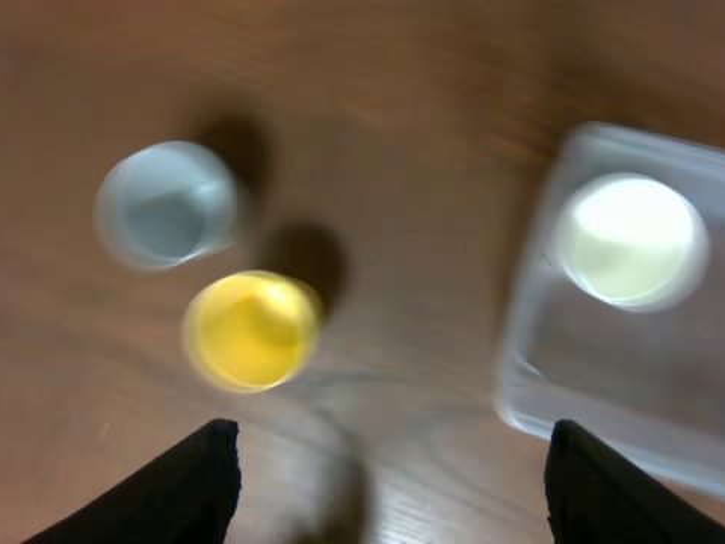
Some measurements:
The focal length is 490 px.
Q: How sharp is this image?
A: The image is noticeably blurry, as if the camera was moving.
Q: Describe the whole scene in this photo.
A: A brown wooden surface is seen from above, with a grey cup and a yellow cup standing on it to the left. On the right is a grey tray or bin holding a pale, whitish cup. Two dark gripper fingers reach in from the bottom edge.
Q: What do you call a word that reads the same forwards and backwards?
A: A palindrome
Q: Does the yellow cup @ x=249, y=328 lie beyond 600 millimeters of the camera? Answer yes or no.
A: No
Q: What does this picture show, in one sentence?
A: It shows a blurred overhead view of small cups on a wooden surface, one of them inside a grey container, with dark gripper fingers at the bottom.
